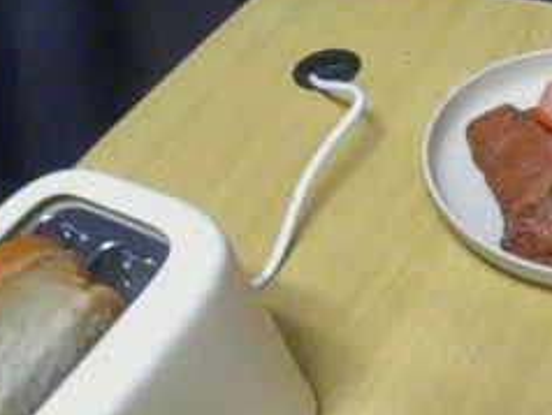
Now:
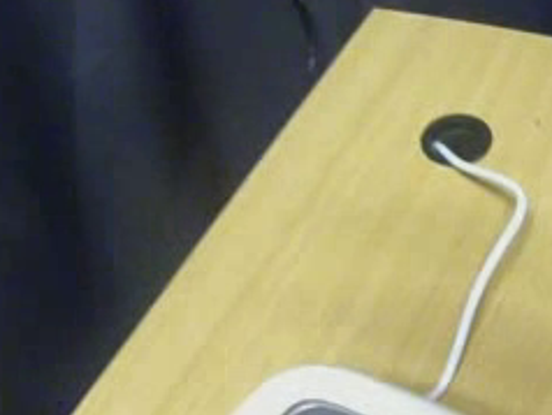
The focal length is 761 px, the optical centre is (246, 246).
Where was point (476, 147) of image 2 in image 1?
[345, 75]
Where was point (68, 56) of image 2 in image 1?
[11, 24]
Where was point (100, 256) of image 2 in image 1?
hidden
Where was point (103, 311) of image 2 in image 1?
hidden
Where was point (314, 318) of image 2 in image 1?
hidden
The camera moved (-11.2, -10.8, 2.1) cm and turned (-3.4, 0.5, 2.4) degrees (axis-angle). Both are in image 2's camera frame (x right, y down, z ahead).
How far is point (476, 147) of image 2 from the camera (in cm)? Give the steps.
Match in image 1: (345, 75)
Lens distortion: too large to triangulate
Estimated depth: about 56.5 cm
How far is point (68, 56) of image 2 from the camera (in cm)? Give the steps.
Match in image 1: (11, 24)
Lens distortion: too large to triangulate
Estimated depth: about 86.4 cm
